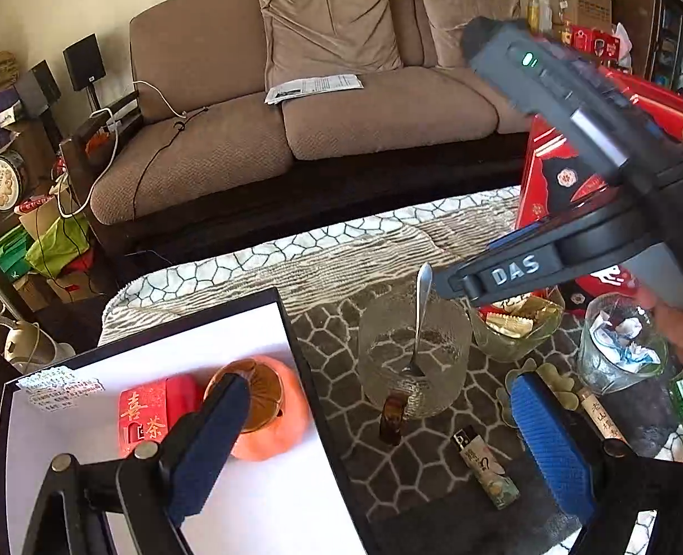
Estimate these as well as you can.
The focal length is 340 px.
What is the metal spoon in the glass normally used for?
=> It is normally used for stirring drinks or scooping food.
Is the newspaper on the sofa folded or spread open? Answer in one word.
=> Folded
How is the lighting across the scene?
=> The lighting is uneven, with a bright wall and sofa area but dark shadows under the sofa.
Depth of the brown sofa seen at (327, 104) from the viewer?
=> Approximately 85.2 cm.
